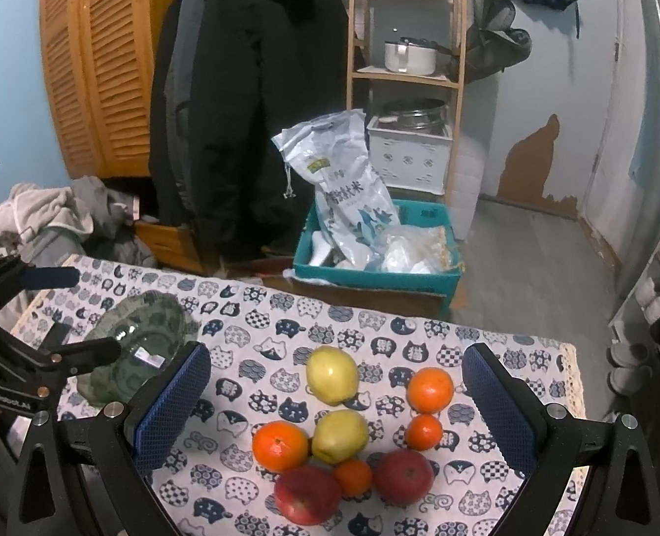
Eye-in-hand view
The scene depth at point (263, 122) is 0.634 meters.
The picture puts point (545, 163) at a depth of 1.284 meters.
Seen from the camera, point (343, 447) lies at a depth of 0.300 meters.
The range from the camera to point (346, 163) is 0.672 meters.
From the camera's viewpoint, the closer of point (279, 341) and point (169, 264) is point (279, 341).
Point (441, 413) is at a depth of 0.371 meters.
Between point (169, 264) and point (343, 447), the distance is 1.069 meters.
